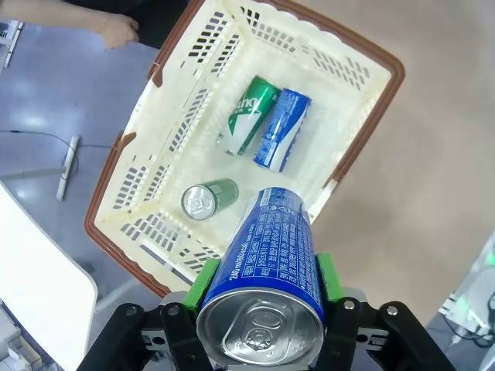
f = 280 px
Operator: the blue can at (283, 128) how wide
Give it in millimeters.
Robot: 47 millimeters
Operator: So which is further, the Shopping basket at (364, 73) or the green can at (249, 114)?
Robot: the green can
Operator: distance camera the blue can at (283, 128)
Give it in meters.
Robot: 0.419 meters
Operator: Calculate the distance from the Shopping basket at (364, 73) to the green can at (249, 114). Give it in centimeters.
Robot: 19.0 centimeters
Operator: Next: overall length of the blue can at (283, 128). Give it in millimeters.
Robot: 126 millimeters
